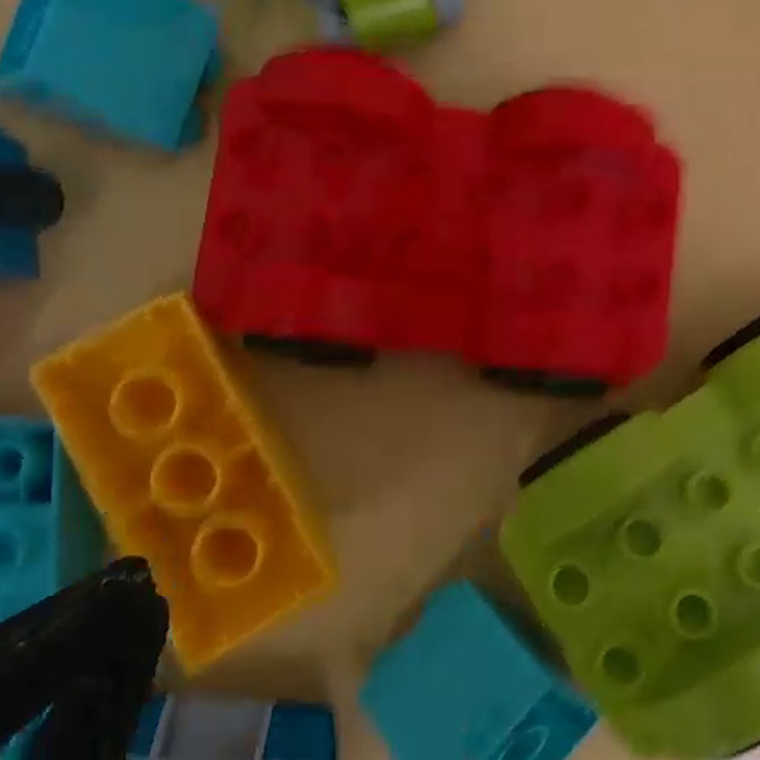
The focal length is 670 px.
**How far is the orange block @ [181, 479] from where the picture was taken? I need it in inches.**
5.0 in.

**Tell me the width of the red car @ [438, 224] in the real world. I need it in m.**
Around 0.051 m across.

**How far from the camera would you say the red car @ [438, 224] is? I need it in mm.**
I'd say 131 mm.

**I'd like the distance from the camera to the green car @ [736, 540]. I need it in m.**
That's 0.123 m.

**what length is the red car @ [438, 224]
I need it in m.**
Somewhere around 0.095 m.

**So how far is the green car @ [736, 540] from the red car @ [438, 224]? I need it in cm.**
I'd say 8.2 cm.

